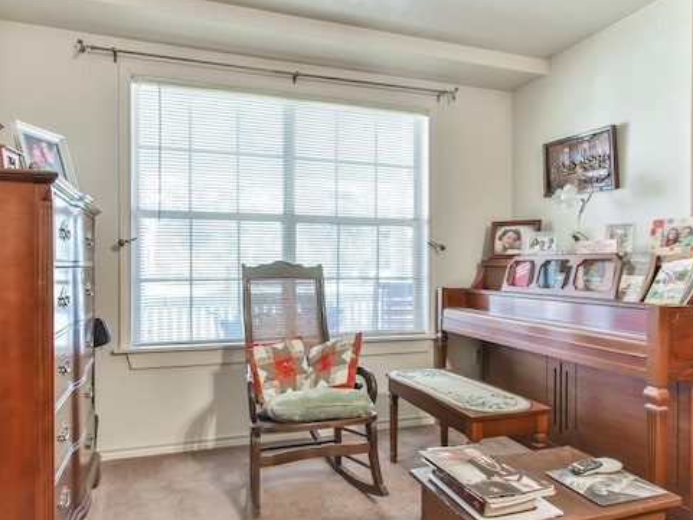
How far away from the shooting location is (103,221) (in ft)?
9.30

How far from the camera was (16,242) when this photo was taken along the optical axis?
61.4 inches

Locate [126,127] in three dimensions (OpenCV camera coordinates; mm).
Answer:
(-1302, -781, 2874)

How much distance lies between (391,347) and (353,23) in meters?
2.10

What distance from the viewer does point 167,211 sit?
296 centimetres

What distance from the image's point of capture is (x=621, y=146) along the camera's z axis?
9.32ft

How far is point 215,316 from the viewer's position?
304 centimetres

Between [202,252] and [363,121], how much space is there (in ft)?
4.62

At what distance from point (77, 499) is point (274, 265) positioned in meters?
1.48

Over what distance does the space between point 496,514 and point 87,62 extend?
304cm

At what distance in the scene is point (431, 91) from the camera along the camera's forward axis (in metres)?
3.52

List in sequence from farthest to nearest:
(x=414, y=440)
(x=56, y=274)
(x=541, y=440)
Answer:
(x=414, y=440), (x=541, y=440), (x=56, y=274)

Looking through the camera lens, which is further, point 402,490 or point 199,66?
point 199,66

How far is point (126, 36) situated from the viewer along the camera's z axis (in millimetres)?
2852

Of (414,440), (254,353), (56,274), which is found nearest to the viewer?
(56,274)

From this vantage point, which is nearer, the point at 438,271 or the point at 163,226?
the point at 163,226

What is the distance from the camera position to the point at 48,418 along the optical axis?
5.25 ft

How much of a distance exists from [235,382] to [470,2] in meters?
2.61

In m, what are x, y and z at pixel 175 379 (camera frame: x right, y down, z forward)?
(-1.04, 0.73, 2.94)

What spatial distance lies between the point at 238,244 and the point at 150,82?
1082 millimetres

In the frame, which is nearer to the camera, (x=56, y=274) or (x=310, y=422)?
(x=56, y=274)

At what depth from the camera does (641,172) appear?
2.71 m

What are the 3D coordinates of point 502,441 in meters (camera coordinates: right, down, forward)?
(0.99, 1.15, 3.07)
